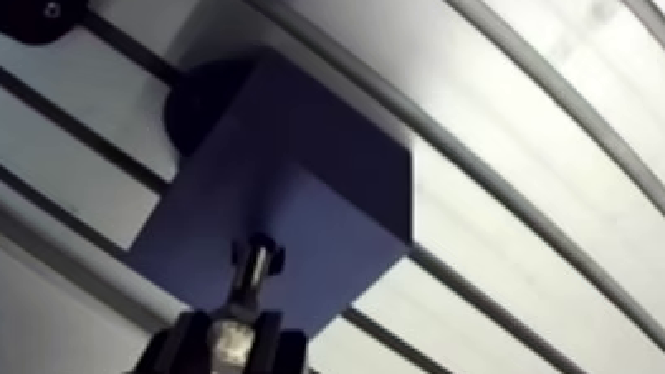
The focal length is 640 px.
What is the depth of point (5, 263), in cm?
30.5
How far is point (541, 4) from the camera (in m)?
0.218
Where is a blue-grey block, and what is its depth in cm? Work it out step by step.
Location: (296, 171)
Opposite edges: (181, 165), (408, 226)
Span in the image = sqrt((408 - 181)^2 + (226 - 165)^2) = 235 px
Real span: about 7.8 cm
Depth = focal length * real span / span in the image = 640 * 7.8 / 235 = 21.2 cm
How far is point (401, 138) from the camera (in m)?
0.259
